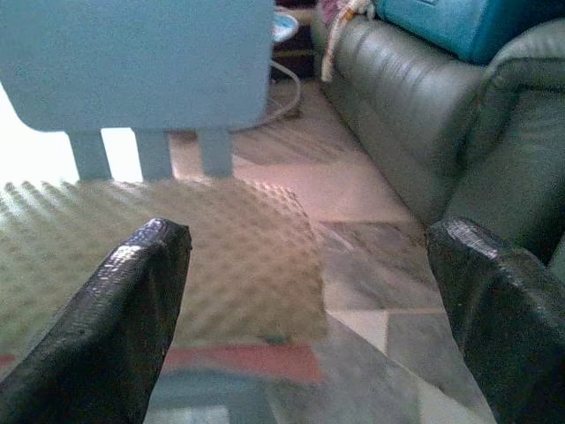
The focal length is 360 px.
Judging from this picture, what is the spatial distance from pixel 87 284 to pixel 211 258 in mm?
310

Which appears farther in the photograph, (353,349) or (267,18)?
(353,349)

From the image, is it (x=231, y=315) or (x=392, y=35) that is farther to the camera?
(x=392, y=35)

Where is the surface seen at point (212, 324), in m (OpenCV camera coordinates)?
(-0.066, 0.106, 0.331)

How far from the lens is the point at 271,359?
0.357m

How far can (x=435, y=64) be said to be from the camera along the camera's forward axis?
2.664 feet

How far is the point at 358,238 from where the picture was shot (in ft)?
3.256

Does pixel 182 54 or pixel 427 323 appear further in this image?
pixel 427 323

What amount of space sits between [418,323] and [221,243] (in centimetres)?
59.2

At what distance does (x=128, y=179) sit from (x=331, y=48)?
3.417 feet

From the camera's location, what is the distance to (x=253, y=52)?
0.469 m

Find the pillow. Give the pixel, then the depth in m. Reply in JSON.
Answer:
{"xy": [202, 255], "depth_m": 0.374}

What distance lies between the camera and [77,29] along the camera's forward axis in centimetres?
44.2

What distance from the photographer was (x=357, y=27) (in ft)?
3.895

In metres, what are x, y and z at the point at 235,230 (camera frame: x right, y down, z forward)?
(-0.056, 0.024, 0.410)

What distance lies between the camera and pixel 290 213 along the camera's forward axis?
457mm

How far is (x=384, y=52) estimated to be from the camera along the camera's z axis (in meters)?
0.992

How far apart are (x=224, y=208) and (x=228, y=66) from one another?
18.9 centimetres
